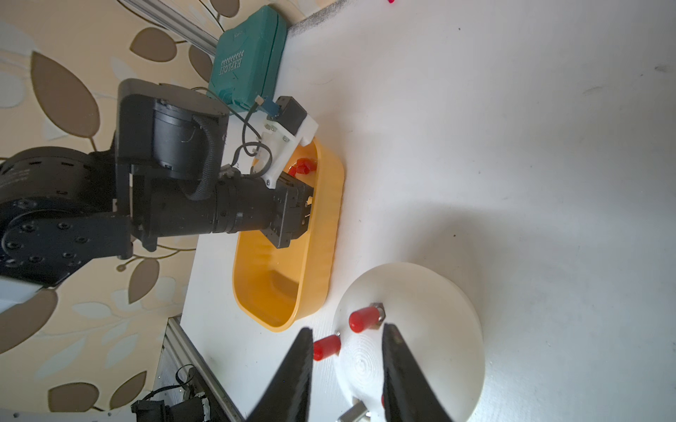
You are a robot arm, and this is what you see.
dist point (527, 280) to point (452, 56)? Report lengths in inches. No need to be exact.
9 inches

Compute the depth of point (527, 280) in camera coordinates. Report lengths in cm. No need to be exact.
20 centimeters

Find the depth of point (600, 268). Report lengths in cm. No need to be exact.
18 centimeters

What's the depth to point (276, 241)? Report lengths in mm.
278 millimeters

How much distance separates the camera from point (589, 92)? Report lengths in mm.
194 millimeters

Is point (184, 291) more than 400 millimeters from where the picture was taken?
yep

